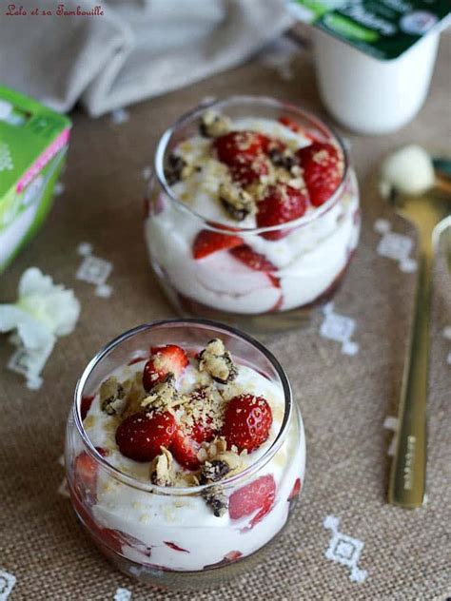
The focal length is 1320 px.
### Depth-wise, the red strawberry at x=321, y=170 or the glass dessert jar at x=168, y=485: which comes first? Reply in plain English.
That's the glass dessert jar.

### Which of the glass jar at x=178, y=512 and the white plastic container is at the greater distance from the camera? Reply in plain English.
The white plastic container.

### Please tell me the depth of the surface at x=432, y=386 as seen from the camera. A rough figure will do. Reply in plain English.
It's roughly 536 millimetres from the lens.

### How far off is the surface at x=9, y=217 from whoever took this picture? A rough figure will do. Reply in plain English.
540 millimetres.

